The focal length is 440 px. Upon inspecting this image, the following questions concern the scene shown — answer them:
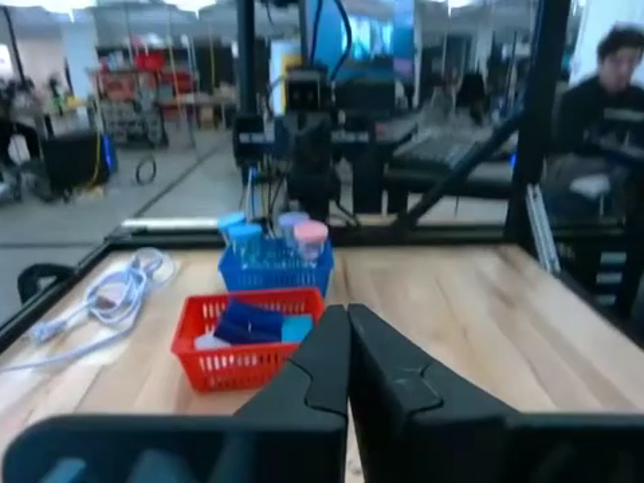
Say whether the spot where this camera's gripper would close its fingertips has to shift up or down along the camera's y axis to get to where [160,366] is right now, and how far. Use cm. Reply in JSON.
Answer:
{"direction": "down", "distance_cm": 11.3}

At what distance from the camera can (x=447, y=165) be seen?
38.63 inches

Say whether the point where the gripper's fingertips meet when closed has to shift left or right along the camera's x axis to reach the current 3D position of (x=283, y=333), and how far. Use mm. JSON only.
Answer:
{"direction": "left", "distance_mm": 47}

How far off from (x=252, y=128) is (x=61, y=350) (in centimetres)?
35.1

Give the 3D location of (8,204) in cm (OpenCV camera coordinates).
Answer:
(-276.3, -32.5, 370.7)

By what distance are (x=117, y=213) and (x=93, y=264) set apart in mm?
3114

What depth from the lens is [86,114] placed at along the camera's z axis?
4.619 m

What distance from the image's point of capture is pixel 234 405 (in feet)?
1.320

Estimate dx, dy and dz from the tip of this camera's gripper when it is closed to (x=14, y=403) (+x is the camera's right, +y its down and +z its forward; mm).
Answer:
(-300, 134, 289)

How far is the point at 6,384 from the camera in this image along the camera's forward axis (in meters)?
0.425

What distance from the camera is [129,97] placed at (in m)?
4.697

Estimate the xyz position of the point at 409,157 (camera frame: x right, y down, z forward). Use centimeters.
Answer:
(20.5, -19.6, 102.8)

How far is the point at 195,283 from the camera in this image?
634 millimetres

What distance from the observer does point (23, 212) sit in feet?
11.590

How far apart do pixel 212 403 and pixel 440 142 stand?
0.973m

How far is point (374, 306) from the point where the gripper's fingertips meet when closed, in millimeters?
472

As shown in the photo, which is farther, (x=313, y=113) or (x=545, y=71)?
(x=545, y=71)

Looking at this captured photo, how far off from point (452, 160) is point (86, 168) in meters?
3.930

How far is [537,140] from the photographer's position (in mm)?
701

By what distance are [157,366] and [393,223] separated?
1.535 ft

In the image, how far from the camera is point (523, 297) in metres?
0.594

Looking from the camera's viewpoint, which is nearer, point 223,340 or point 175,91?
point 223,340

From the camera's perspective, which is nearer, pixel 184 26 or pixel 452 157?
pixel 452 157

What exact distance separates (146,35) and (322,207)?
186.57 inches

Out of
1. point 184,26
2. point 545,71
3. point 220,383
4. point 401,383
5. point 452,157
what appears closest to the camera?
point 401,383

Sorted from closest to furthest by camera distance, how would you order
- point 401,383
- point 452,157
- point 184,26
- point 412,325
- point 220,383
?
point 401,383
point 220,383
point 412,325
point 452,157
point 184,26

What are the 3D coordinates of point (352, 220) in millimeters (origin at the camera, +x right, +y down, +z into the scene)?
(55, -38, 807)
